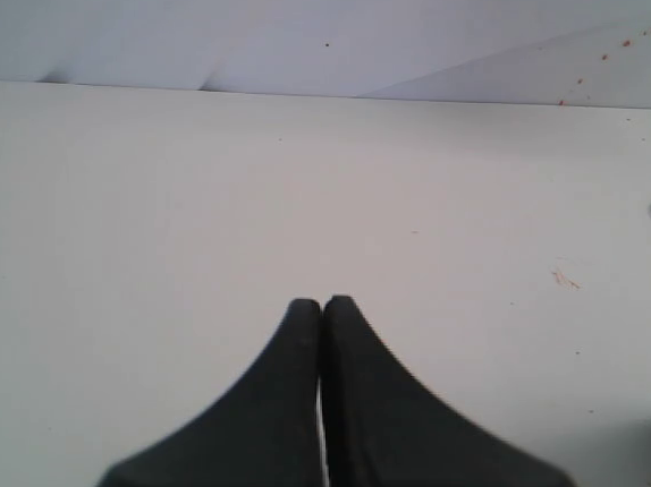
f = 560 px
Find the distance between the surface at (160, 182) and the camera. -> roughly 48.7 cm
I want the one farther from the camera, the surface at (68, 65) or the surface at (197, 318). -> the surface at (68, 65)
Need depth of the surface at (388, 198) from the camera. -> roughly 47.9 cm
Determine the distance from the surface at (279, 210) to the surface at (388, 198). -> roughly 9.5 cm
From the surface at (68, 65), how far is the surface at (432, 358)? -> roughly 53.5 cm
